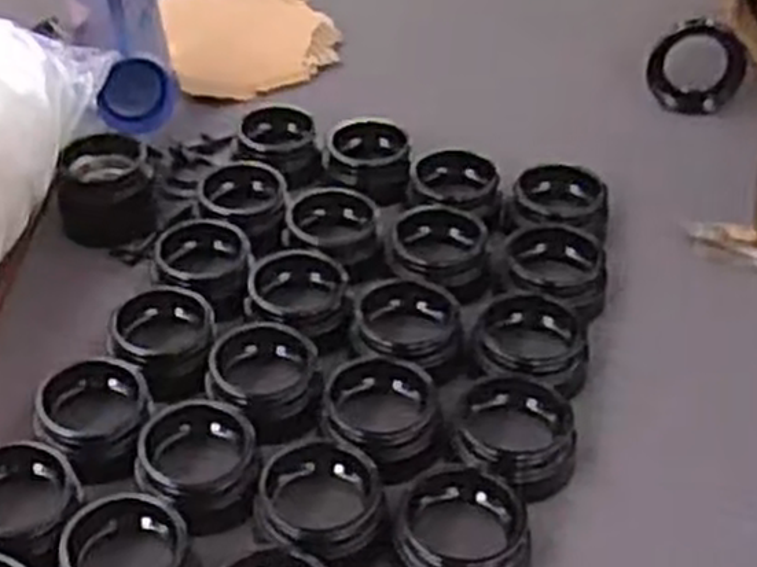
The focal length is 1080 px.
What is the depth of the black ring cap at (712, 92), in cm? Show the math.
Endpoints: (645, 66), (748, 66)
Physical size ≈ 8.1 cm
Apparent size = 748 − 645 = 103 px
Depth = focal length × physical size ÷ apparent size = 1080 × 8.1 ÷ 103 = 84.9 cm
